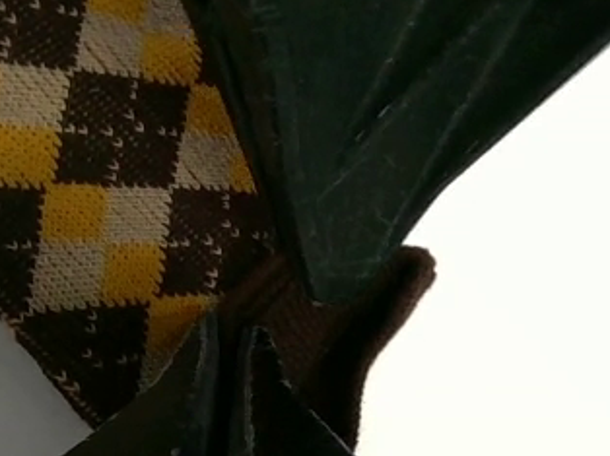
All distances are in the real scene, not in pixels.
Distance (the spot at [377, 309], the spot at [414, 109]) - 0.062 m
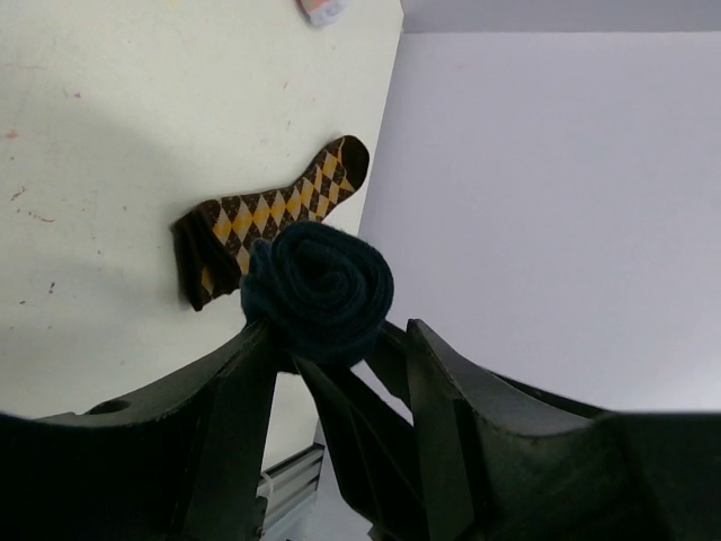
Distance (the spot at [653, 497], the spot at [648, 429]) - 0.005 m
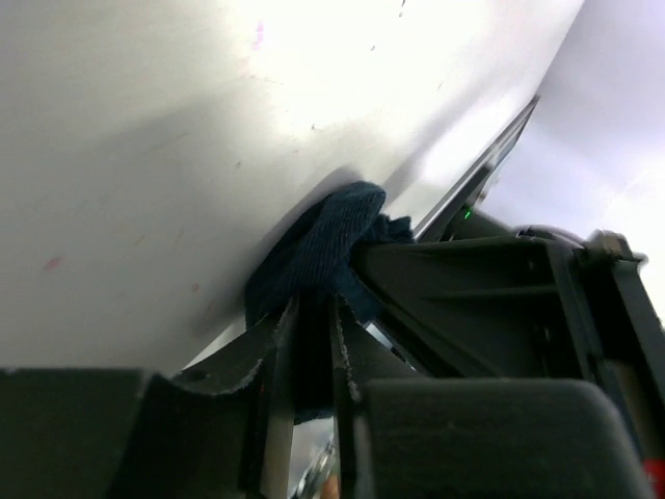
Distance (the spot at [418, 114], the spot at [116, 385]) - 0.180 m
